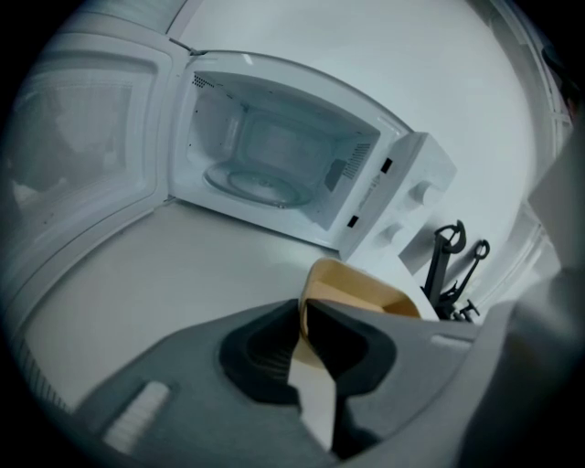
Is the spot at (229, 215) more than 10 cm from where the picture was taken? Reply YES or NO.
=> YES
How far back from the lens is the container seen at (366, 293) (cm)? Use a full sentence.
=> Relative to the camera, the container seen at (366, 293) sits at a depth of 16.1 cm.
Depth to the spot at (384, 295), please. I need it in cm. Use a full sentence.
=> The spot at (384, 295) appears at a camera distance of 15.8 cm.
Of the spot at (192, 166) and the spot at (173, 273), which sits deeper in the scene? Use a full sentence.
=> Between the spot at (192, 166) and the spot at (173, 273), the greater distance from the camera belongs to the spot at (192, 166).
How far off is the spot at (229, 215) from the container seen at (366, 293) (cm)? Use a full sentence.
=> The straight-line distance between the container seen at (366, 293) and the spot at (229, 215) is 24.5 cm.
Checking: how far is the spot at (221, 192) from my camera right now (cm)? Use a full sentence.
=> The spot at (221, 192) has a depth from the camera of 21.9 cm.
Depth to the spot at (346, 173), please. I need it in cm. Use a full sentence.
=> In camera coordinates, the spot at (346, 173) has a depth of 24.1 cm.
